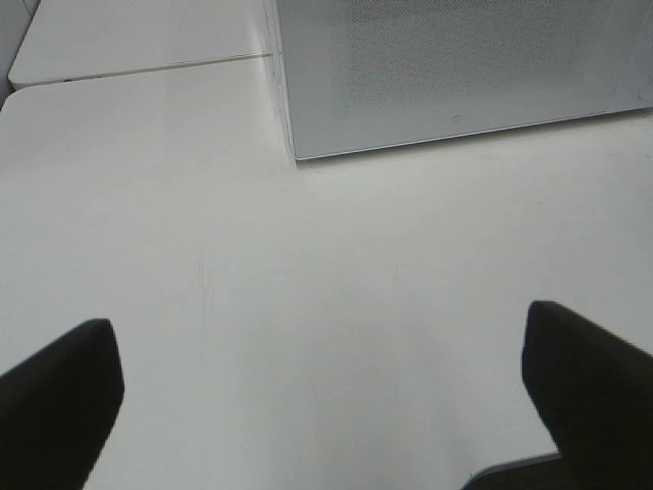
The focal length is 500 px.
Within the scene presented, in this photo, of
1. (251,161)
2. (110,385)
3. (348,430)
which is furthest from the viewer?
(251,161)

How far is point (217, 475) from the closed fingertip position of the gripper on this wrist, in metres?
0.272

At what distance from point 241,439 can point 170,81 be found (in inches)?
18.82

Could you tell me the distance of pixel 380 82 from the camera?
46.8 centimetres

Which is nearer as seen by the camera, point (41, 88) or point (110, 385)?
point (110, 385)

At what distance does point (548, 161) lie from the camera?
1.742ft

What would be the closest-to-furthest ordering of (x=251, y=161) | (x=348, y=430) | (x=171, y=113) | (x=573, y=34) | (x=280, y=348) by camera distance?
(x=348, y=430), (x=280, y=348), (x=573, y=34), (x=251, y=161), (x=171, y=113)

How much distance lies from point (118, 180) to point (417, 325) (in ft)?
1.143

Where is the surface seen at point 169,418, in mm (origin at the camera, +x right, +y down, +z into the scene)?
(-113, 143, 371)

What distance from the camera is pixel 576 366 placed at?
0.328 ft

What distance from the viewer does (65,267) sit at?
46.6cm

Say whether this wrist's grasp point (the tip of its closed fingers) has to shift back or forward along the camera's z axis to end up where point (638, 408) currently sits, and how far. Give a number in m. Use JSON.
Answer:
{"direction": "back", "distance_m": 0.038}

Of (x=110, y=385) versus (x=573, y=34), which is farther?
(x=573, y=34)

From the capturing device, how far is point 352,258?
1.504 ft

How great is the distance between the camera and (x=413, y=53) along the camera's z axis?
0.455 metres

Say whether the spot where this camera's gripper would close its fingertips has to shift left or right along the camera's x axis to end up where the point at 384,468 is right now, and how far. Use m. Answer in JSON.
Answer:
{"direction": "right", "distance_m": 0.040}

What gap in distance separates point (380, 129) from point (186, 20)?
42.5 cm

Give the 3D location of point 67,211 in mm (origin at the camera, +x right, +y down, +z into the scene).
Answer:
(-260, -11, 514)

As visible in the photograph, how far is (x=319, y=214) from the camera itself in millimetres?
496

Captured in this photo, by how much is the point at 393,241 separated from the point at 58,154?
1.284 feet

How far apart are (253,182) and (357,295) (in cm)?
17.8

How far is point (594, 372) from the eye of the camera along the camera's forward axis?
94 millimetres

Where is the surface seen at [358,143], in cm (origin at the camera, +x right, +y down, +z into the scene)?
(3.5, -8.2, 52.2)

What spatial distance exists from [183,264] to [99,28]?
1.630 feet

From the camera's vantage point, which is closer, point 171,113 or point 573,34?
point 573,34

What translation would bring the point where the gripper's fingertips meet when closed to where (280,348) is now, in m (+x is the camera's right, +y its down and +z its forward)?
(-0.036, 0.069, 0.282)

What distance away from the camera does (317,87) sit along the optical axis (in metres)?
0.457
